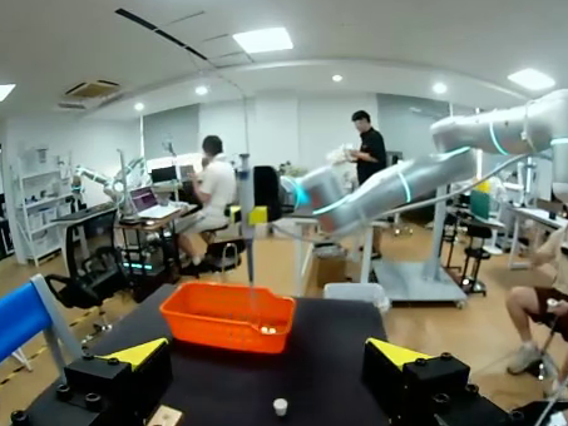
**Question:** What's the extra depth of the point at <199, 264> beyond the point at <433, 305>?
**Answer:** 0.82 meters

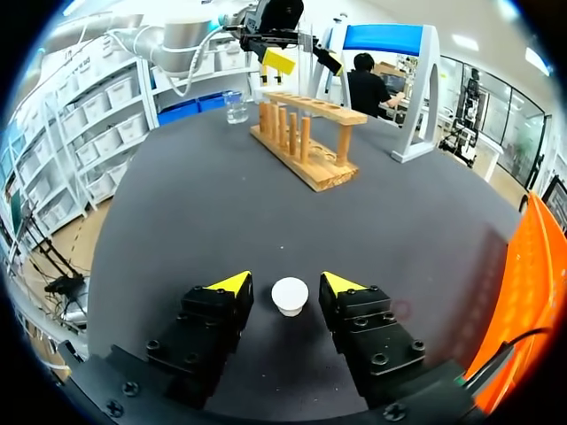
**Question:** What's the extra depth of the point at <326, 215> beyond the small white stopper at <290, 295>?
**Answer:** 0.09 meters

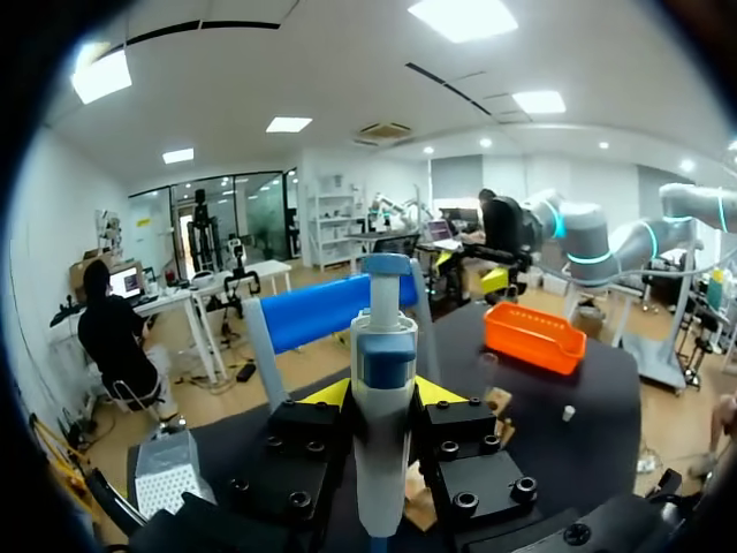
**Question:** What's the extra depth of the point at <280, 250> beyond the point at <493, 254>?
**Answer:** 5.29 meters

